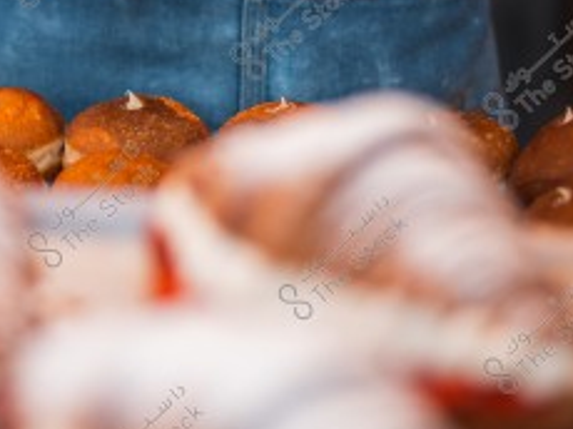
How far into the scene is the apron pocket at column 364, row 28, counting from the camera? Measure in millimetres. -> It's 1407 millimetres away.
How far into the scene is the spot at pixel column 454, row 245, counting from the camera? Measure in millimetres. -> It's 817 millimetres away.
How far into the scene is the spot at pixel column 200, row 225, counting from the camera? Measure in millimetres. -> It's 857 millimetres away.
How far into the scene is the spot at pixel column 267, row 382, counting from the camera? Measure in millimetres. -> It's 747 millimetres away.
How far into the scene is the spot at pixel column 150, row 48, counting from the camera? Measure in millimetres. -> It's 1416 millimetres away.
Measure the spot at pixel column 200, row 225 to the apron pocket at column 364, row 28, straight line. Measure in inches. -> 22.3 inches
